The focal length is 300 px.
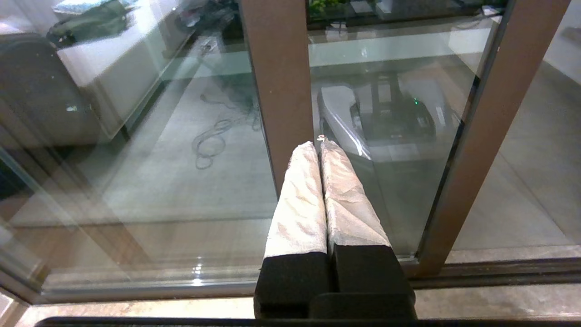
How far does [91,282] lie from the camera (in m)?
1.124

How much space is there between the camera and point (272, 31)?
0.351m

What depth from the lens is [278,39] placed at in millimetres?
357

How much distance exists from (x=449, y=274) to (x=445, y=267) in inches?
0.95

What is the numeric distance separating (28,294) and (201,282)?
684 millimetres

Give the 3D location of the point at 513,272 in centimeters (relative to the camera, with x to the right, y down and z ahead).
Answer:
(78.5, 36.9, 102.5)

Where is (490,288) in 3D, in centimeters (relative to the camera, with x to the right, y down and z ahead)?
(67.3, 40.7, 98.2)

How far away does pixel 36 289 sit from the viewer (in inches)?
45.07

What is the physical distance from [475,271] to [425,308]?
0.786 feet

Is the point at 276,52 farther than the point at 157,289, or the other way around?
the point at 157,289

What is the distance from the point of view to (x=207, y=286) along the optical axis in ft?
3.452

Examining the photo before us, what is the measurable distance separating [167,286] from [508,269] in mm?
1225

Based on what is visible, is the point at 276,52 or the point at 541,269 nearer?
the point at 276,52

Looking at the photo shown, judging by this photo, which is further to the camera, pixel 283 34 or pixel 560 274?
pixel 560 274

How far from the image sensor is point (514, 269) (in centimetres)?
103.2

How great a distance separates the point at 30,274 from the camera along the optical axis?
110.4 centimetres

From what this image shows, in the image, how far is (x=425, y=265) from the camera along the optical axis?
0.995 m
